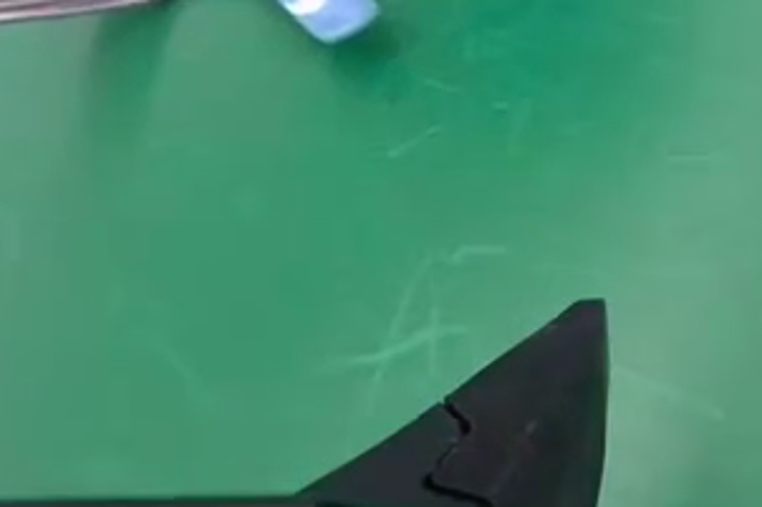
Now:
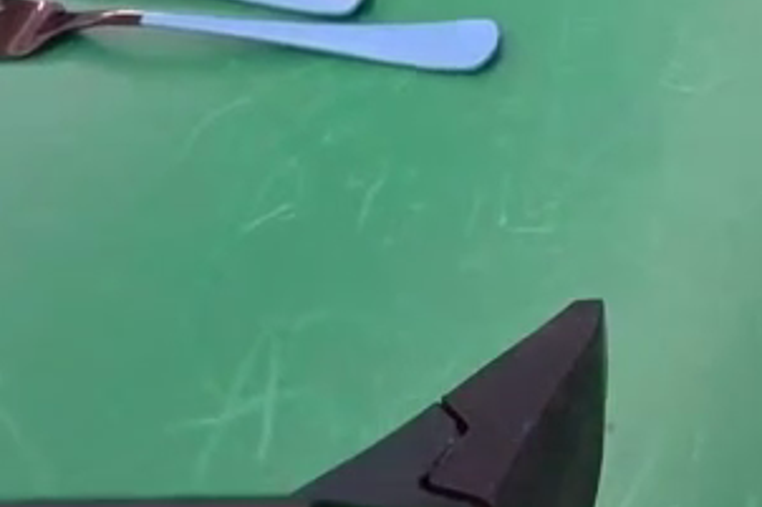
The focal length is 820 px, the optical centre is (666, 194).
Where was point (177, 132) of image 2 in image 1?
[302, 53]
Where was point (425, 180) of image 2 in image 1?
[570, 103]
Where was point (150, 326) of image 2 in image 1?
[297, 259]
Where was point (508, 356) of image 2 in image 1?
on the gripper
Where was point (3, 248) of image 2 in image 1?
[137, 176]
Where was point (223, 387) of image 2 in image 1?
[380, 322]
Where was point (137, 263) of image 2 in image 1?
[276, 192]
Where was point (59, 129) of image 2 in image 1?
[179, 51]
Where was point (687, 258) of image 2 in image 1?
out of view
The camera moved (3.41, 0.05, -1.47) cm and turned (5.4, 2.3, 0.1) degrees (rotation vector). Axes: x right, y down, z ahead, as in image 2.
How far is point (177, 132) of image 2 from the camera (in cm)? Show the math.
Match in image 1: (302, 53)
Lens distortion: small
With the camera's turn undone = (302, 53) rotated by (-5.4, -2.3, -0.1) degrees = (266, 130)
Shift in x = 266 - 177 = 89 px
Pixels from centre = 266 - 666 = -400 px
Depth = (focal length * move right - pixels from centre * move ahead) / shift = (820 * 3.41 - (-400) * (-1.47)) / 89 = (2796.2 - 588) / 89 = 2208.2 / 89 = 24.8 cm
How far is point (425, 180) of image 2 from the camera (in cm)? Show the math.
Match in image 1: (570, 103)
Lens distortion: small
With the camera's turn undone = (570, 103) rotated by (-5.4, -2.3, -0.1) degrees = (537, 181)
Shift in x = 537 - 425 = 112 px
Pixels from centre = 537 - 666 = -129 px
Depth = (focal length * move right - pixels from centre * move ahead) / shift = (820 * 3.41 - (-129) * (-1.47)) / 112 = (2796.2 - 189.63) / 112 = 2606.57 / 112 = 23.3 cm
